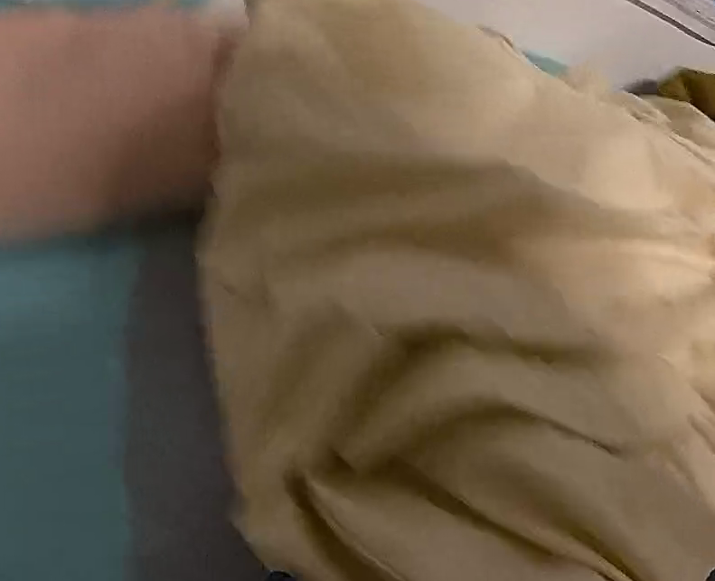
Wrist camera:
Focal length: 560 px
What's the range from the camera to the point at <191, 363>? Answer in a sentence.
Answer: The estimated depth of the point at <191, 363> from the camera is 18.7 cm.
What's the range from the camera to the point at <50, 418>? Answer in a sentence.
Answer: The estimated depth of the point at <50, 418> from the camera is 15.9 cm.
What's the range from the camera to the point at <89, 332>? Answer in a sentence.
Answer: The estimated depth of the point at <89, 332> from the camera is 18.6 cm.
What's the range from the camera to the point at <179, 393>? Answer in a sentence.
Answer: The estimated depth of the point at <179, 393> from the camera is 17.7 cm.
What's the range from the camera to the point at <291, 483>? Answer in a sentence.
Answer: The estimated depth of the point at <291, 483> from the camera is 12.9 cm.
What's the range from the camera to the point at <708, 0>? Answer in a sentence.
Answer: The estimated depth of the point at <708, 0> from the camera is 42.2 cm.
